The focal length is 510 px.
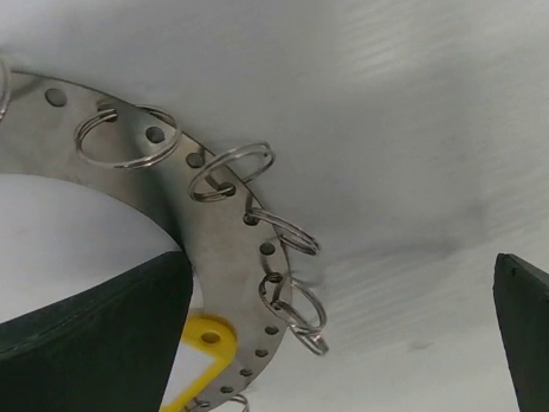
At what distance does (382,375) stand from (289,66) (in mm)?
121

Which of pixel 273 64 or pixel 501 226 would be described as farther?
pixel 501 226

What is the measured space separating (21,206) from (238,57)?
0.071m

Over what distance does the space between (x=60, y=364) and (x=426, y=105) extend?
9.7cm

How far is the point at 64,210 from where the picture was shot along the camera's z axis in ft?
0.482

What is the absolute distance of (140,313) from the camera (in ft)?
0.399

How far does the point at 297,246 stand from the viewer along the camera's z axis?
6.02 inches

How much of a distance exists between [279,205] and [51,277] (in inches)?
2.78

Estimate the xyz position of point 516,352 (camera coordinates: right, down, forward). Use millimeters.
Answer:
(60, 36, 119)

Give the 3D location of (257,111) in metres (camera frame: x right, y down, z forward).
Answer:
(-0.004, -0.023, 0.129)

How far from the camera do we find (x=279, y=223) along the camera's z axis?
148 mm

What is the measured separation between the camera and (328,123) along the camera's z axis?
130 mm

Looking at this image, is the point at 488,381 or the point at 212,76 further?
the point at 488,381

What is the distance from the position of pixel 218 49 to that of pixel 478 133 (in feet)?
0.229

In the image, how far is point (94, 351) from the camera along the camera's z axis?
10.3 centimetres

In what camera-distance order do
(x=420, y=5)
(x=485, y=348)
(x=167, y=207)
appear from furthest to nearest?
1. (x=485, y=348)
2. (x=167, y=207)
3. (x=420, y=5)

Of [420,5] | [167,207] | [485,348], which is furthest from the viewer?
[485,348]

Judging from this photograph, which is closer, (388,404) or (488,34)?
(488,34)

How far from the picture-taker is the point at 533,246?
15.2 centimetres

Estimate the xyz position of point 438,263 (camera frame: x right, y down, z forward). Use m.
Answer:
(0.052, 0.018, 0.156)

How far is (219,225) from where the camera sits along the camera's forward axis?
0.486 ft

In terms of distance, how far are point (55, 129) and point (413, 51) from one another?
0.089 metres

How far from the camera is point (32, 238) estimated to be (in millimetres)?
153
